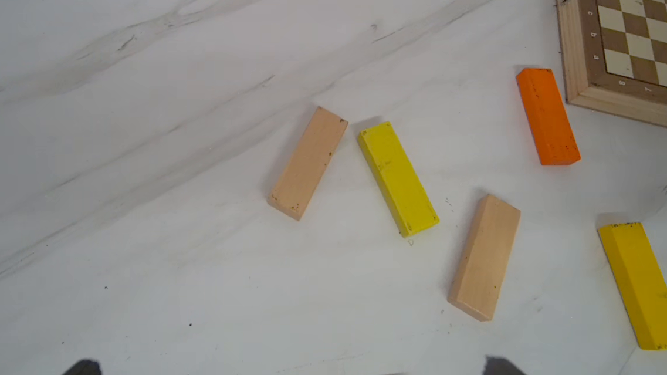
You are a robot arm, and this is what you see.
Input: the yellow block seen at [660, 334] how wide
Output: approx. 36mm
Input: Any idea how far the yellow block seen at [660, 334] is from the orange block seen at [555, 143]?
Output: approx. 152mm
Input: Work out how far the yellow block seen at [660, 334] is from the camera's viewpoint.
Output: approx. 293mm
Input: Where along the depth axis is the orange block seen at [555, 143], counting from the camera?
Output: approx. 348mm
